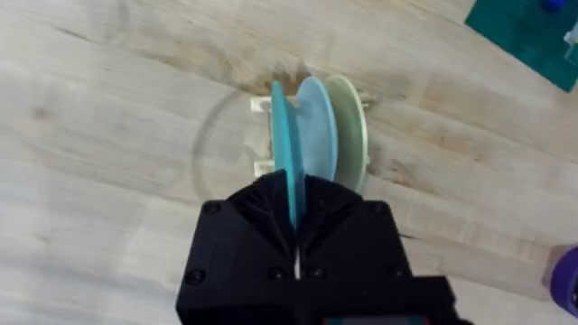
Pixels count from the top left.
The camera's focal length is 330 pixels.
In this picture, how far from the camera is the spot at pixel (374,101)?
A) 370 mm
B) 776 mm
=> A
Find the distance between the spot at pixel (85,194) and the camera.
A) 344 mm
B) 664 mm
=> A
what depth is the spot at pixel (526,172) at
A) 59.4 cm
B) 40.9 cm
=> B
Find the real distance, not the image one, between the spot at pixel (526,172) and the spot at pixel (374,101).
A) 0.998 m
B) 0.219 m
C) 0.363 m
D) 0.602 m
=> B
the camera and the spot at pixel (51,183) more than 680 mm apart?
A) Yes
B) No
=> B
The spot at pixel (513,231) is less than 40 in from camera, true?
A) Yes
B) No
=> A
